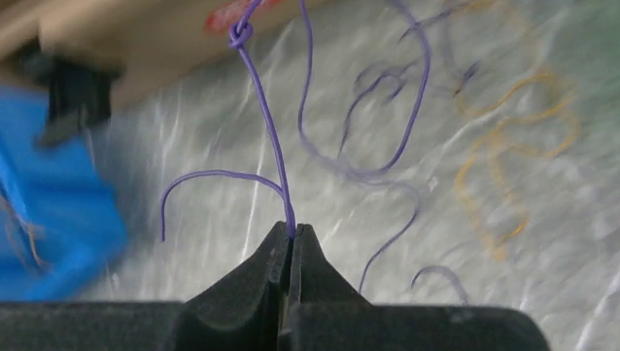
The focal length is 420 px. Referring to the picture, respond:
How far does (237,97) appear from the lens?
15.96 inches

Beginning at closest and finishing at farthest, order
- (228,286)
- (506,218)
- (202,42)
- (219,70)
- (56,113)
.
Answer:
1. (228,286)
2. (56,113)
3. (506,218)
4. (202,42)
5. (219,70)

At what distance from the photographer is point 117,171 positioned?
444 mm

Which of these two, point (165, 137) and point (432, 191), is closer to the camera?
point (432, 191)

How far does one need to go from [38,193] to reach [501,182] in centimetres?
37.7

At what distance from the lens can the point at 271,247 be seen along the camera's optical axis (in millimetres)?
116

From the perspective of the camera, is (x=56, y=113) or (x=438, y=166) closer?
(x=56, y=113)

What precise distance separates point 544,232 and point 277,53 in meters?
0.272

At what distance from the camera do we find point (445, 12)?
0.349 metres

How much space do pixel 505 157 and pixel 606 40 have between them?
0.112m

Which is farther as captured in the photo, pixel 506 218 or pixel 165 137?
pixel 165 137

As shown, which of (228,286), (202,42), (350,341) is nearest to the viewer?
(350,341)

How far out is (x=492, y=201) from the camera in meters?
0.327

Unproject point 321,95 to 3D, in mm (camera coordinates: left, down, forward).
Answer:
(-10, -71, 378)

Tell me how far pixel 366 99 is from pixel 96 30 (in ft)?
0.693

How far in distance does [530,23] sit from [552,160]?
10.9 cm

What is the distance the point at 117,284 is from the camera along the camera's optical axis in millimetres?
433

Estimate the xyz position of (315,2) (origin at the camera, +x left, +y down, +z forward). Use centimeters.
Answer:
(-0.5, -14.9, 36.3)

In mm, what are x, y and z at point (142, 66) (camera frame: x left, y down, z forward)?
(145, -94, 363)

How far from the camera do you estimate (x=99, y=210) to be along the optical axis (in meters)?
0.409

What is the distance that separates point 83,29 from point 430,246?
289 millimetres

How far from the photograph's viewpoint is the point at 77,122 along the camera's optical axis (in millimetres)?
269

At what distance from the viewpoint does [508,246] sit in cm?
32.0
